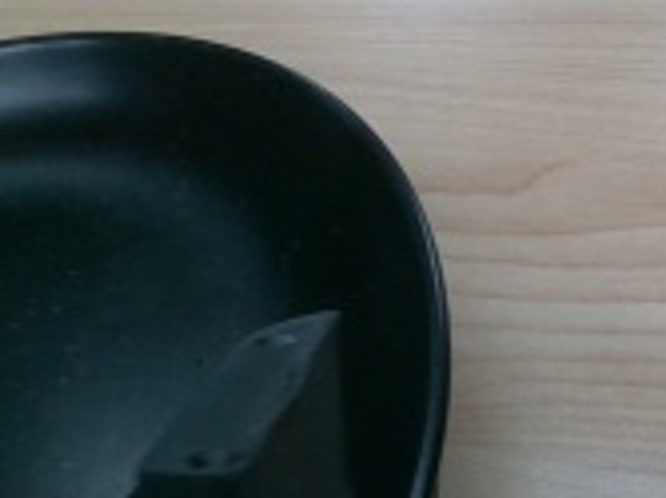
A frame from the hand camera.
Question: How far from the spot at (600, 412) is the spot at (556, 1), in inches? Say it as you would aloud.
Answer: Six inches.

Question: How far into the scene is the spot at (600, 412), counting from the camera, in inches? Say it as you would aloud.
Answer: Seven inches.

Question: Between the spot at (408, 276) and the spot at (524, 300), which is at greater depth?
Answer: The spot at (524, 300).

Question: Out of the spot at (496, 444) and the spot at (556, 1), which is closer in?
Answer: The spot at (496, 444).

